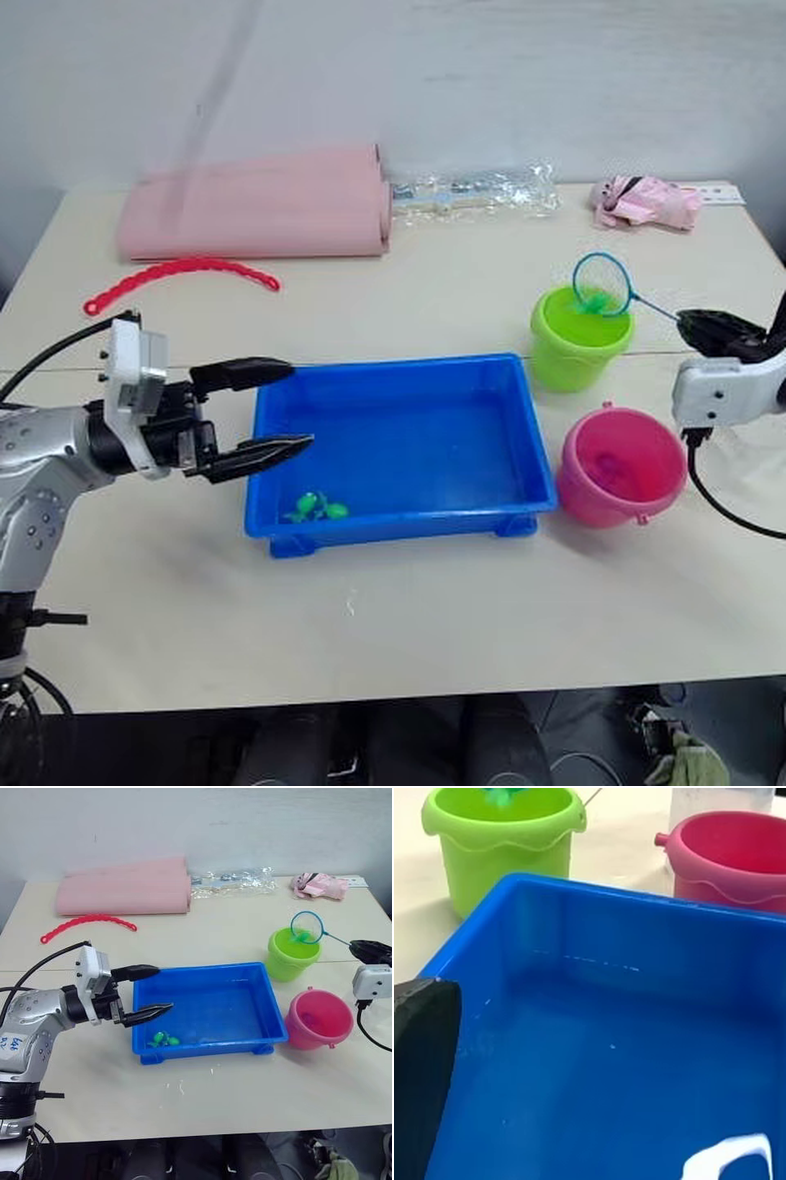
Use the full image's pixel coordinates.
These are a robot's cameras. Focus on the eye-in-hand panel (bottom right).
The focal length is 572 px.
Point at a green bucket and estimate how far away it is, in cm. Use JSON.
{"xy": [501, 838], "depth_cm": 36.6}
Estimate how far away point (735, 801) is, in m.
0.465
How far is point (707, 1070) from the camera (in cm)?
31.4
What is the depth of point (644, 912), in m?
0.335
